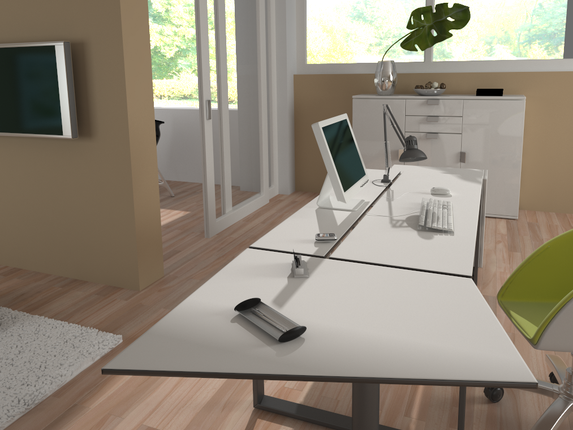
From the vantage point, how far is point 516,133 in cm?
427

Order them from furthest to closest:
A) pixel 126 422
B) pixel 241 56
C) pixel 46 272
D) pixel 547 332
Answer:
1. pixel 241 56
2. pixel 46 272
3. pixel 126 422
4. pixel 547 332

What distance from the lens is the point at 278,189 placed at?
5.51 m

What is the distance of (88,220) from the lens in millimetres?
3225

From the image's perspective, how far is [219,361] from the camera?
120 centimetres

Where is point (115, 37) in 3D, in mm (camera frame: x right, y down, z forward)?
(-990, -1021, 2780)

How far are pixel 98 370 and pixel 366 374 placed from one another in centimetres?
168

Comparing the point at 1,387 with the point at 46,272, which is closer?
the point at 1,387

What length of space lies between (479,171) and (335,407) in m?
1.88

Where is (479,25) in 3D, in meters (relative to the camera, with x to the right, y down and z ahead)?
(1.84, -1.79, 4.56)

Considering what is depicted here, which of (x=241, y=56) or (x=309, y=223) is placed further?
(x=241, y=56)

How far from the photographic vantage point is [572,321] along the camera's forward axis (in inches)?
66.0

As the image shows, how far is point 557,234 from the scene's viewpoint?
13.5 feet

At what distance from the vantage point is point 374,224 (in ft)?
7.11

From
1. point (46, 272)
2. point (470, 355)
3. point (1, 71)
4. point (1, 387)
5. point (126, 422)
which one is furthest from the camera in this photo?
point (46, 272)

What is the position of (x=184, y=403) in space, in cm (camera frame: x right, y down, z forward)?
(-42, 77, 218)

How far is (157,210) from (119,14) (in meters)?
1.24

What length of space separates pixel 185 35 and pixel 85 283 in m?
9.99

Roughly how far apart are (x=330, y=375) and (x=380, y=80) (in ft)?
12.9

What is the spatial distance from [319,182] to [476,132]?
5.83ft

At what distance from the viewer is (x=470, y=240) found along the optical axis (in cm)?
195

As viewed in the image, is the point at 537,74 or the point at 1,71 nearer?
the point at 1,71

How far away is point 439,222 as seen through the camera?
211 centimetres
